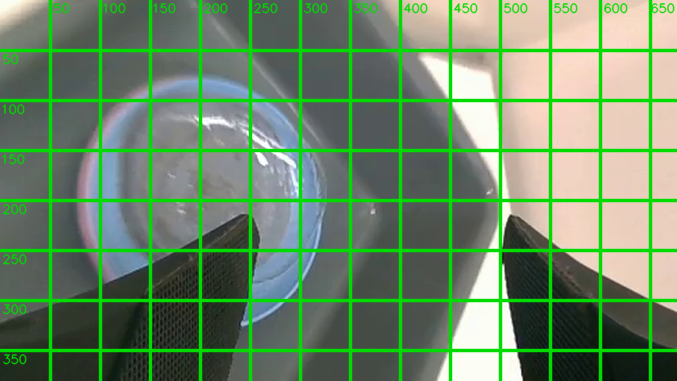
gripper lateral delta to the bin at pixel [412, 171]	1.7 centimetres right
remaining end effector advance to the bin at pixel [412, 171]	26.5 centimetres
